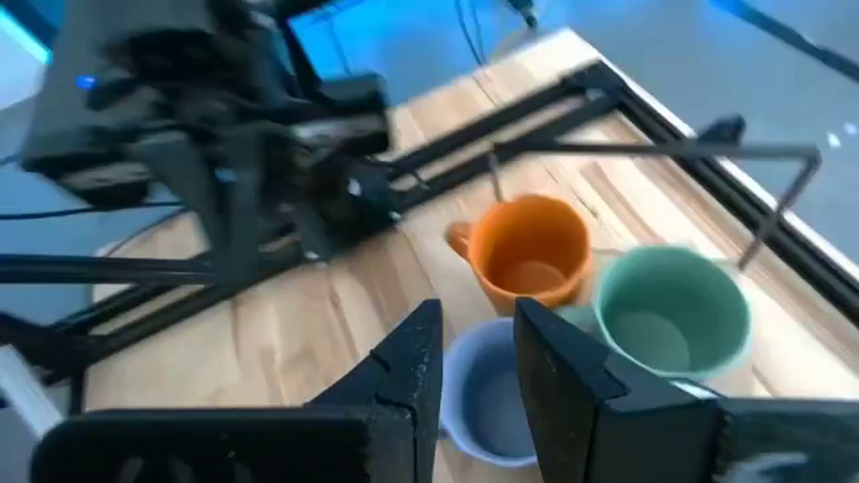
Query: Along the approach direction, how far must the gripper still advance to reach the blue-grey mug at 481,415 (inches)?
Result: 7 in.
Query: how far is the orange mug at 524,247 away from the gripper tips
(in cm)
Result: 27 cm.
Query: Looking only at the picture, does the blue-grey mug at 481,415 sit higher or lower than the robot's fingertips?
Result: Lower.
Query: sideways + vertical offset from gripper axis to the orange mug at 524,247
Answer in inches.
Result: Right: 2 in, then down: 3 in.
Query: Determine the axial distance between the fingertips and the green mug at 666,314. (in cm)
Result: 21 cm.
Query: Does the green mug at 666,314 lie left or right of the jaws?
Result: Right.
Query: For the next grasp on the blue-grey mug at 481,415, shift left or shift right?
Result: Right.
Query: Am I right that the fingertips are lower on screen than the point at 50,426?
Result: No.
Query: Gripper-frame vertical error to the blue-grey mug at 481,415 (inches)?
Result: Down: 7 in.
